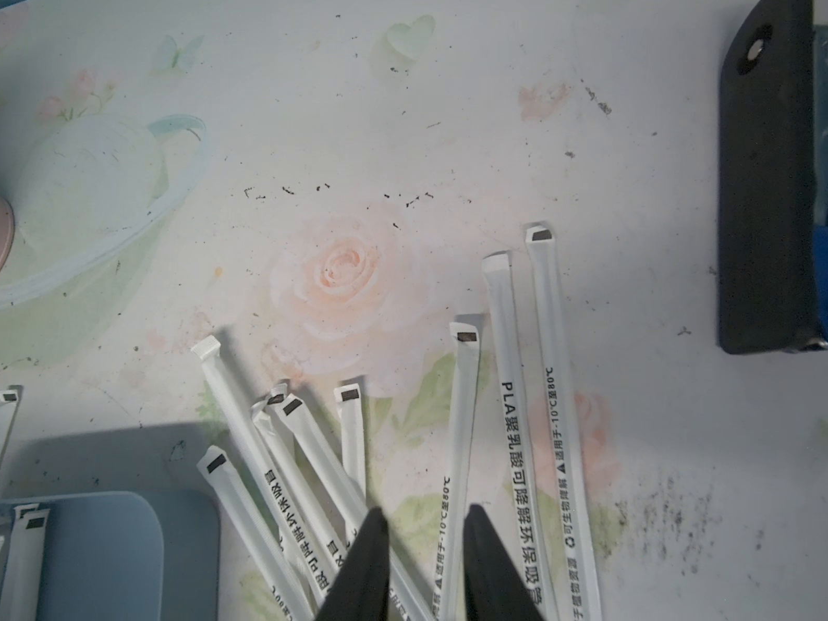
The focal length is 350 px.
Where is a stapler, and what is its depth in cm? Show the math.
Position in the image: (816, 85)
Opposite edges: (813, 350), (817, 26)
Span in pixels = √((817 - 813)² + (350 - 26)²) = 324 px
Actual span ≈ 14.8 cm
Depth = focal length × actual span / span in pixels = 350 × 14.8 / 324 = 16.0 cm
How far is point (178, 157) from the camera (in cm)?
27.2
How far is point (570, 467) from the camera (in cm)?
17.0
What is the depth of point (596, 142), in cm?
20.6
